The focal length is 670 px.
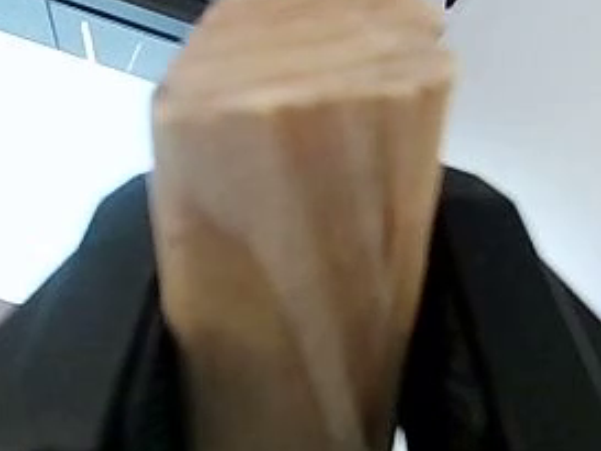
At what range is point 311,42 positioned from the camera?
65mm

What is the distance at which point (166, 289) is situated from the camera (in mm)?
62

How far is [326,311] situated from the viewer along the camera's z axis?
6.3 cm

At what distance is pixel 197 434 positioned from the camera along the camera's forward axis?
7.1 cm

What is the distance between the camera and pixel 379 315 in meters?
0.064

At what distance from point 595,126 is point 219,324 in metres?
0.287

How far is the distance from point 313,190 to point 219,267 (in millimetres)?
11

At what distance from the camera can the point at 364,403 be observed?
0.228ft

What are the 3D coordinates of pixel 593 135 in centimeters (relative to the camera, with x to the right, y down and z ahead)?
(13.4, -4.2, 30.6)

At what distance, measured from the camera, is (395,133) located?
0.056 meters

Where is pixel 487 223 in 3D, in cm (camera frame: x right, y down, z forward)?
(2.0, 0.0, 7.2)

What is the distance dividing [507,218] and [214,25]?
0.038 m

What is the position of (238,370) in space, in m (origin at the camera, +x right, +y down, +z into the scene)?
(-0.006, 0.014, 0.066)

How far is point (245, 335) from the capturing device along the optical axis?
6.4 centimetres

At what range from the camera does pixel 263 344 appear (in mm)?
64
